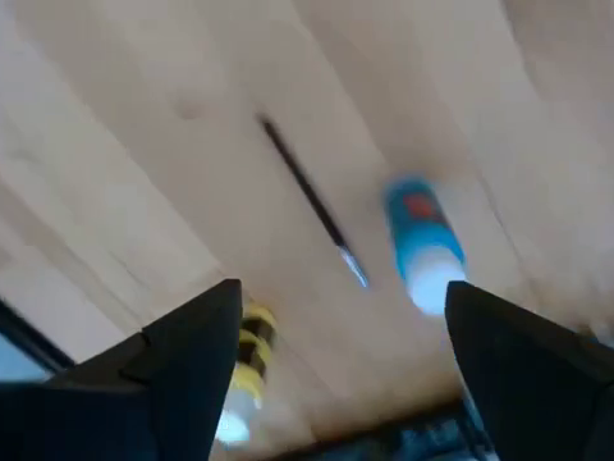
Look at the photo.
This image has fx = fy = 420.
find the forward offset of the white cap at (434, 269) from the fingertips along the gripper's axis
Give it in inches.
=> 2.8 in
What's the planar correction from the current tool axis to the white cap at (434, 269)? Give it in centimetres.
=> 4.5 cm right / 2.7 cm down
